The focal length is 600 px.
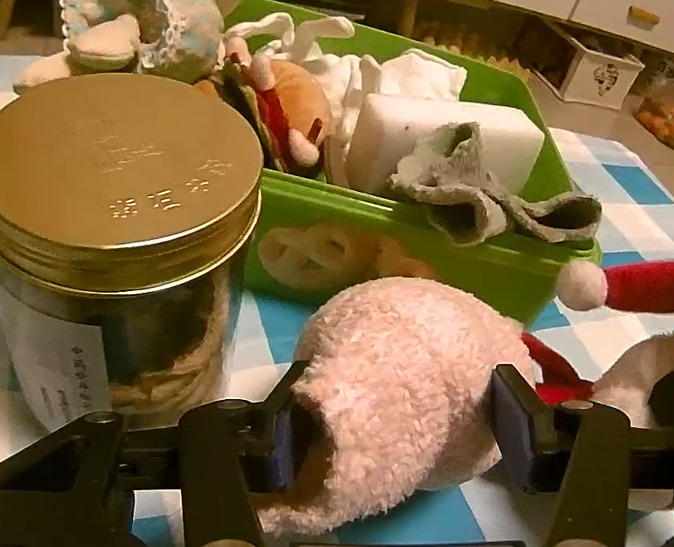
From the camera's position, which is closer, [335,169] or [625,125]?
[335,169]

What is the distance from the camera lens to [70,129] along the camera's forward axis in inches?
5.71

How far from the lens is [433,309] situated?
0.149 m

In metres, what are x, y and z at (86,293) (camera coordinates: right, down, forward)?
(-0.057, 0.005, 0.129)

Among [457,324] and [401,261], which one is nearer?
[457,324]

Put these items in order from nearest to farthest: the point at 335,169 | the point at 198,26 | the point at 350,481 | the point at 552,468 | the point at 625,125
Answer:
the point at 552,468 < the point at 350,481 < the point at 198,26 < the point at 335,169 < the point at 625,125

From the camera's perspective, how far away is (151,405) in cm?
16.9

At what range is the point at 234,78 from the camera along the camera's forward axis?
0.863ft

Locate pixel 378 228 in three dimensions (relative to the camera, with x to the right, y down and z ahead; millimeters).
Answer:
(15, -17, 225)

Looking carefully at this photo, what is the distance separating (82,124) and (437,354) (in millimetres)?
110

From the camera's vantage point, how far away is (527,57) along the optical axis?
1500mm

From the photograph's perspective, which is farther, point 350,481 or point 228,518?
point 350,481

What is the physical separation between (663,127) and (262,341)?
59.91 inches

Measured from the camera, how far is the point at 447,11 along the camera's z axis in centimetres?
130.0

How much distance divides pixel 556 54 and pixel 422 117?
1334 millimetres

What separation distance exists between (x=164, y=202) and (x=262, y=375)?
0.114 metres

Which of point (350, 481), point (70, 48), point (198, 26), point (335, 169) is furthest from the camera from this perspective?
point (335, 169)

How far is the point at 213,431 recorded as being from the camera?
97 mm

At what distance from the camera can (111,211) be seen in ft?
0.422

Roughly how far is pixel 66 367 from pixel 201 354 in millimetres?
41

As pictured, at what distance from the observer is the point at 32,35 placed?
97.8cm

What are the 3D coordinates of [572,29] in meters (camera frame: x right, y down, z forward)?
(0.596, -0.627, 1.362)

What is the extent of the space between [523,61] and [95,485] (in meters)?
1.628
